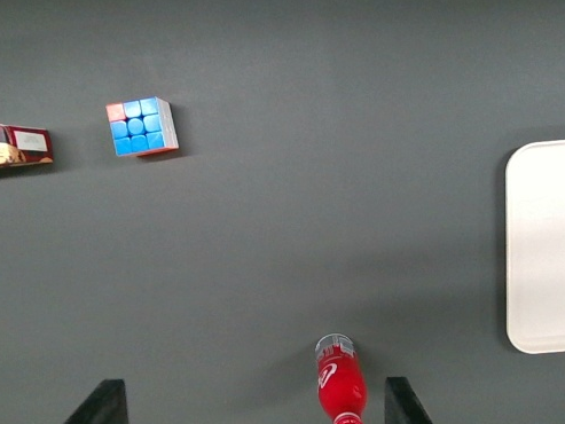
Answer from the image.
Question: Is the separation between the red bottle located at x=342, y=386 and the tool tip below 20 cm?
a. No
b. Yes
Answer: a

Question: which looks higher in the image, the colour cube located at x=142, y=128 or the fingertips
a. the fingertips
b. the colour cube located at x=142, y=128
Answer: b

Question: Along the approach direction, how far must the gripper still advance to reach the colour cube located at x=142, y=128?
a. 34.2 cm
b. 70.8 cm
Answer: a

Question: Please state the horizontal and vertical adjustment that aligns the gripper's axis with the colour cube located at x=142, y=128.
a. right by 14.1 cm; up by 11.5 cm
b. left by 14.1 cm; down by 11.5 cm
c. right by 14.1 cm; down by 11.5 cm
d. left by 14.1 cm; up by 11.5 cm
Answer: d

